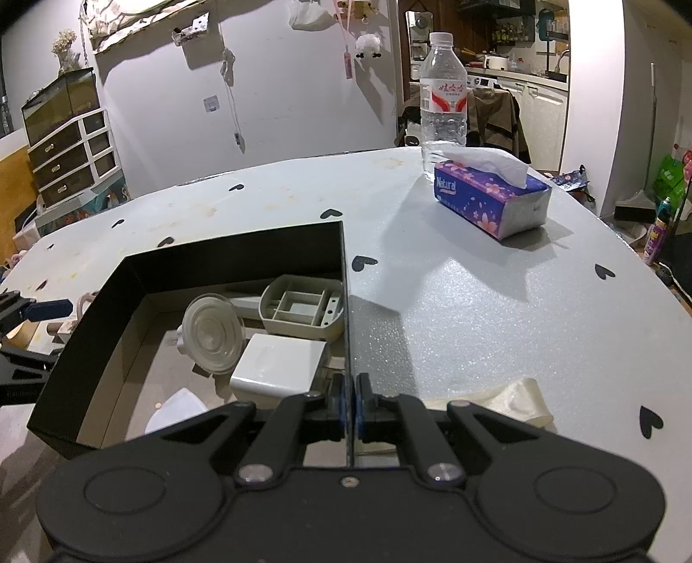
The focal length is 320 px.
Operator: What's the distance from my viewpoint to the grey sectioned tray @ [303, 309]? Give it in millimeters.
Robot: Approx. 232 millimetres.
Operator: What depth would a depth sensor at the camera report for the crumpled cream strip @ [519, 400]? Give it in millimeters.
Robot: Approx. 165 millimetres.
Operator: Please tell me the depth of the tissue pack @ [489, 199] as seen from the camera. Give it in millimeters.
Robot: Approx. 292 millimetres.
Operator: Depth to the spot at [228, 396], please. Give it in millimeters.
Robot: Approx. 198 millimetres.
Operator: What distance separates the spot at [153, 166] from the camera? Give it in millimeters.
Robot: Approx. 1023 millimetres.
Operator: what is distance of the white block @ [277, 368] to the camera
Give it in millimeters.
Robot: Approx. 179 millimetres.
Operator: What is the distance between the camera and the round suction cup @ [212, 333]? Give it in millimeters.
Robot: Approx. 201 millimetres.
